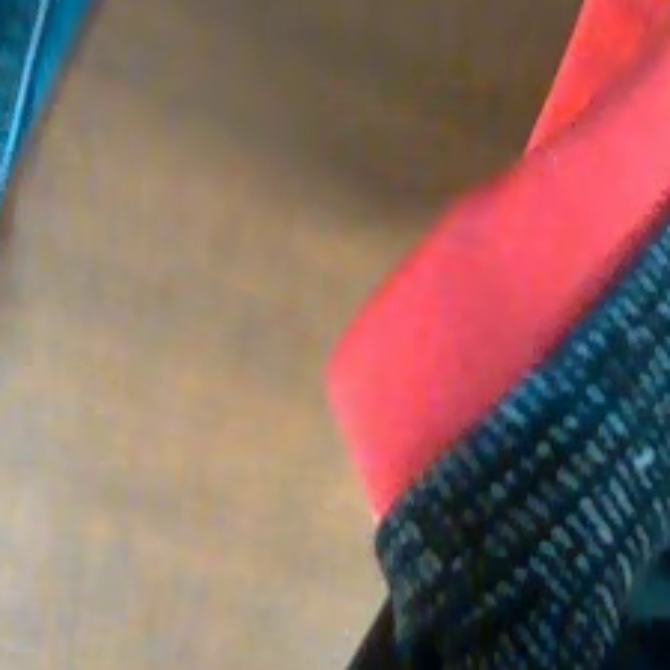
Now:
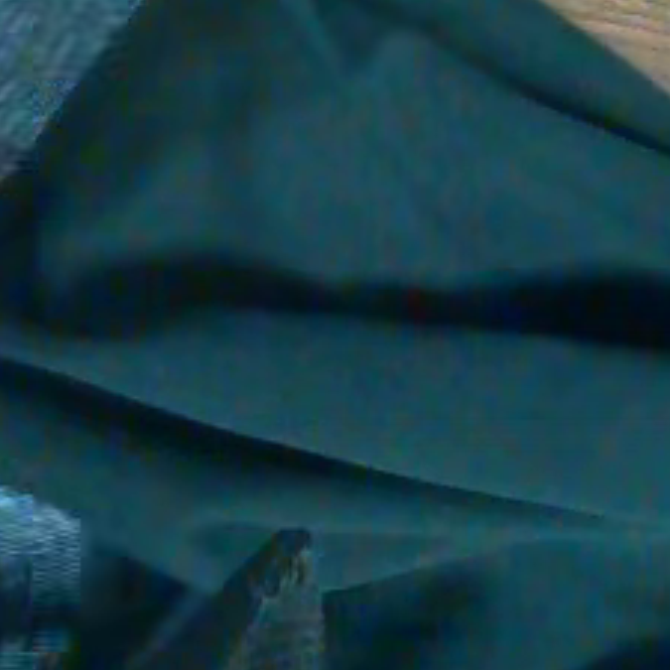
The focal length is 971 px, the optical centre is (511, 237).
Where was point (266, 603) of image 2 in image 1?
on the gripper
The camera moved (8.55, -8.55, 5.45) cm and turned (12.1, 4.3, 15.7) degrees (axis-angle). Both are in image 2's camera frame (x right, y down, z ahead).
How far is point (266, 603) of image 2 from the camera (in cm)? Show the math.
In image 1: it moves with the camera, so can't triangulate
Depth ≈ 7.6 cm
